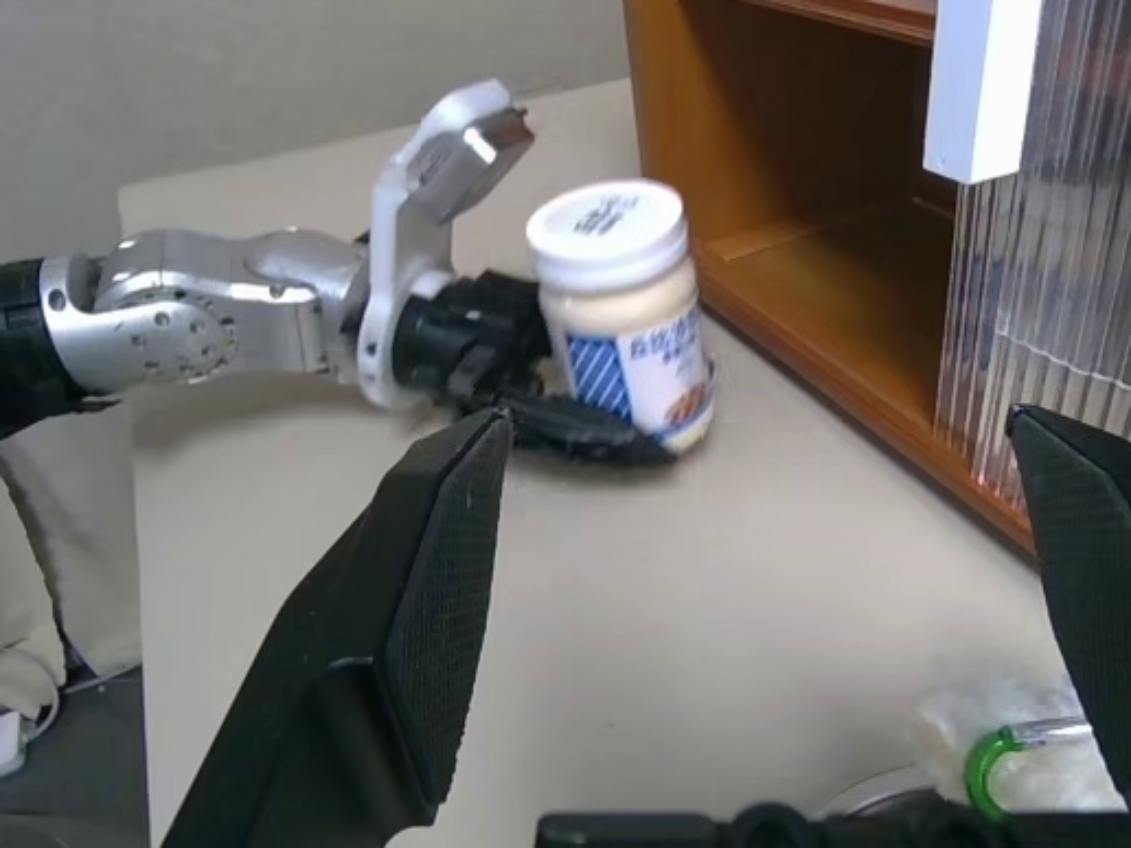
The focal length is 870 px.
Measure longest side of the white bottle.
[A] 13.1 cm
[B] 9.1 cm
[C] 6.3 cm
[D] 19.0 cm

B

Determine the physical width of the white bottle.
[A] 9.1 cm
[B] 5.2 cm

B

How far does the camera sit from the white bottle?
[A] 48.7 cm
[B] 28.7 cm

B

